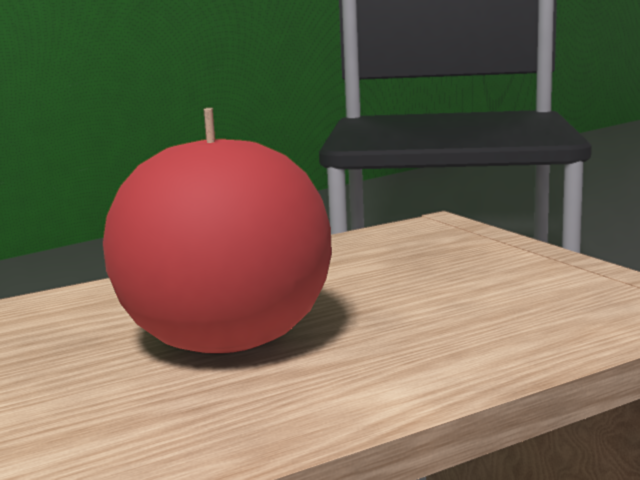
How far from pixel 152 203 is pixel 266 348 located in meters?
0.06

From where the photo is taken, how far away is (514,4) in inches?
66.78

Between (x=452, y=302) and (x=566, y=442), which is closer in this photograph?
(x=452, y=302)

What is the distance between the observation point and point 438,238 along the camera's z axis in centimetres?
39.2

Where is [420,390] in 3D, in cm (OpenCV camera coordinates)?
(2.8, 4.2, 24.6)

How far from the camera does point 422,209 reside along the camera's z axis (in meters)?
2.90

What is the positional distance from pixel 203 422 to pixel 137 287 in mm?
45

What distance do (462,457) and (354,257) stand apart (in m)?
0.15

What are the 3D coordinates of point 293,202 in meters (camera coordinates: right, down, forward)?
(-0.008, -0.011, 0.256)

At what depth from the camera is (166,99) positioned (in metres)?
2.79

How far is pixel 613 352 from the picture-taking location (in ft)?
0.87

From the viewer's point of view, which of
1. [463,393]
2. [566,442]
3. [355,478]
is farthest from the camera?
[566,442]

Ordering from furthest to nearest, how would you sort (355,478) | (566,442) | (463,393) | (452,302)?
1. (566,442)
2. (452,302)
3. (463,393)
4. (355,478)

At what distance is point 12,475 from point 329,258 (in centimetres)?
11.1

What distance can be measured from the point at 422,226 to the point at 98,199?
2415mm

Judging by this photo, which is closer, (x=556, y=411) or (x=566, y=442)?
(x=556, y=411)

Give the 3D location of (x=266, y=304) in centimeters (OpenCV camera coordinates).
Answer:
(-1.5, 1.9, 25.2)

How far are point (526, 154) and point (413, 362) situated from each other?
116.5 centimetres

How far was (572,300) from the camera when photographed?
0.31 meters

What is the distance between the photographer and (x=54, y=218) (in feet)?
8.64

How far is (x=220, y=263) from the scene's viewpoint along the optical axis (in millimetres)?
244

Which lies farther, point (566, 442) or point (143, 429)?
point (566, 442)

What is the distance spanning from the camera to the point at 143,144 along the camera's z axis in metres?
2.77
